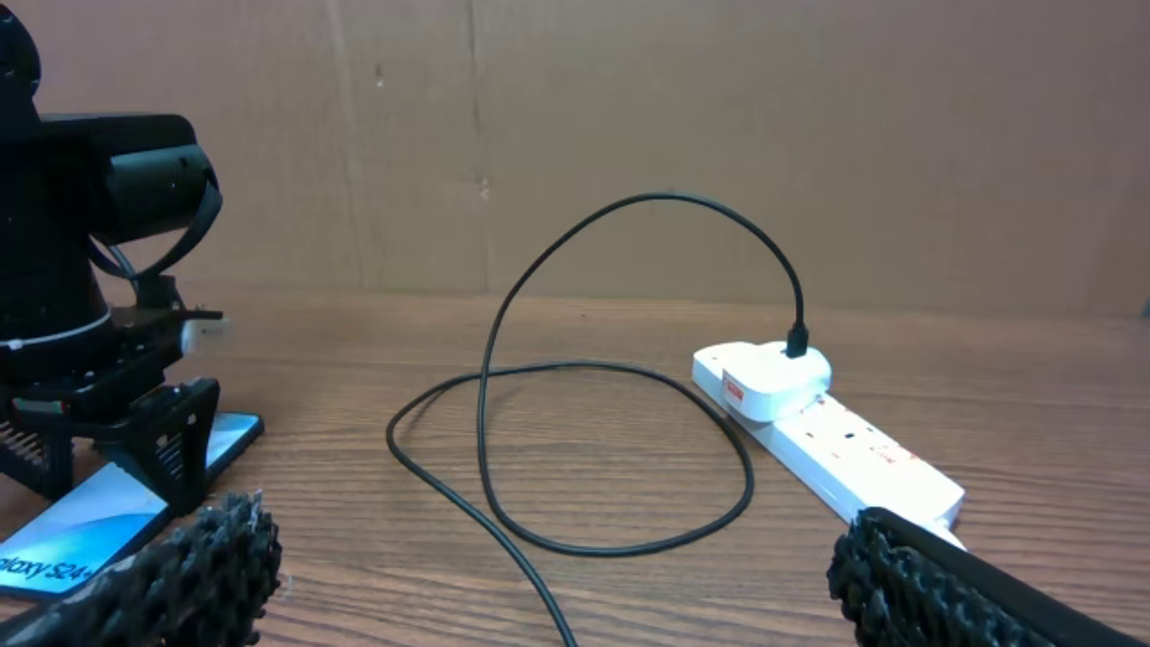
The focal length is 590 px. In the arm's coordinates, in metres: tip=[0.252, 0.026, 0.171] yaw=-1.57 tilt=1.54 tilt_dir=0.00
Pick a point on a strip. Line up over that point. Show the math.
Strip: at (845, 452)
Spot straight below the gripper: below the picture
Gap right in the picture ≈ 0.165 m
Gap up in the picture ≈ 0.214 m
Picture right, in the arm's axes = (cos(yaw), sin(yaw)) = (cos(-1.57), sin(-1.57)) = (0.001, -1.000)
Picture up, in the arm's axes = (-sin(yaw), cos(yaw)) = (1.000, 0.001)
Move = gap right · picture right + gap up · picture up = 0.165 · (0.001, -1.000) + 0.214 · (1.000, 0.001) = (0.214, -0.165) m
Goal = tip + move = (0.252, 0.026) + (0.214, -0.165) = (0.466, -0.139) m
Distance to move = √(0.214² + (-0.165)²) = 0.270 m
Lined up before the move (within 0.02 m)? 0.270 ≥ 0.02, so no
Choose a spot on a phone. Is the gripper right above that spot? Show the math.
Phone: at (81, 529)
Spot straight below the gripper: below the picture
Gap right in the picture ≈ -0.283 m
Gap up in the picture ≈ 0.170 m
Picture right, in the arm's axes = (cos(yaw), sin(yaw)) = (cos(-1.57), sin(-1.57)) = (0.001, -1.000)
Picture up, in the arm's axes = (-sin(yaw), cos(yaw)) = (1.000, 0.001)
Move = gap right · picture right + gap up · picture up = -0.283 · (0.001, -1.000) + 0.170 · (1.000, 0.001) = (0.170, 0.283) m
Goal = tip + move = (0.252, 0.026) + (0.170, 0.283) = (0.422, 0.309) m
Distance to move = √(0.170² + 0.283²) = 0.330 m
Lined up (within 0.02 m)? 0.330 ≥ 0.02, so no
